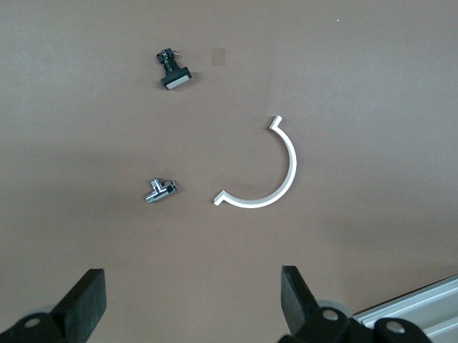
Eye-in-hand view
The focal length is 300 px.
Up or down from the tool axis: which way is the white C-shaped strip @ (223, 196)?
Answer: Down.
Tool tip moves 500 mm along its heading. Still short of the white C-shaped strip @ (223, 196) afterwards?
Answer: No.
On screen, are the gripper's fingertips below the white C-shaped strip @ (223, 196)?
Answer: Yes.
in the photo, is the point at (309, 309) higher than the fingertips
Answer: No.
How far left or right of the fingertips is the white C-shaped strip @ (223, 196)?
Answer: Right by 29 mm.
